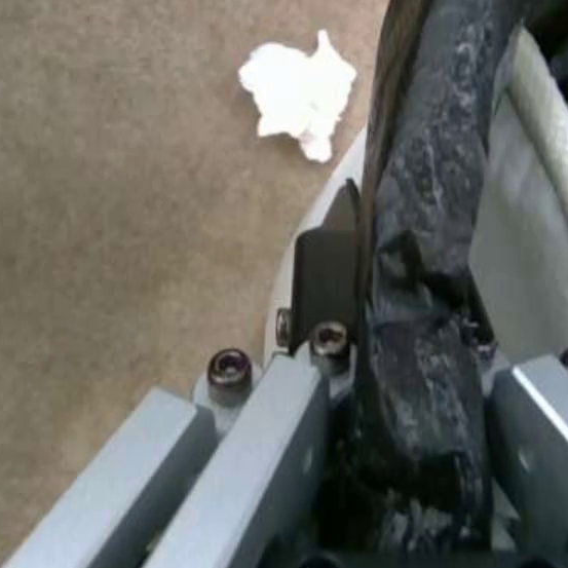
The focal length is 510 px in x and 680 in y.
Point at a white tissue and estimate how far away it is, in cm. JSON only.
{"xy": [301, 89], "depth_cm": 43.7}
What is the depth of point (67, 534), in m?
0.062
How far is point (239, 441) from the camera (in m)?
0.074
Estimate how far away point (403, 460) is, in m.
0.079
